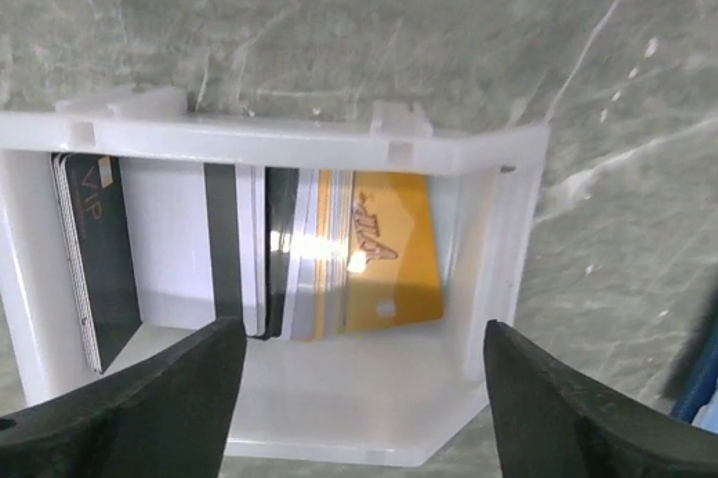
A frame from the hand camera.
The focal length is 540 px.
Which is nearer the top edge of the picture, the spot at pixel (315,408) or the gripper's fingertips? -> the gripper's fingertips
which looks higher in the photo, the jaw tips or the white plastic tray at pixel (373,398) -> the jaw tips
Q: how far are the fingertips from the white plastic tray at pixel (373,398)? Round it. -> 8 centimeters
